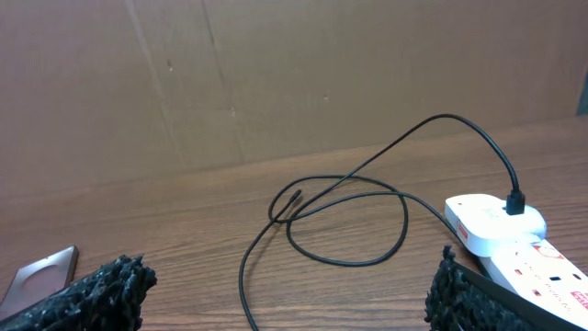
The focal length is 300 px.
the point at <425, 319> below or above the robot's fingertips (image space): Below
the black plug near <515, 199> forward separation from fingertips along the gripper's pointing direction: 17.2 cm
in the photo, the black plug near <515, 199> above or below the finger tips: Above
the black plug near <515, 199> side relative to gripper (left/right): Right
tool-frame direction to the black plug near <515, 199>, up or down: Down
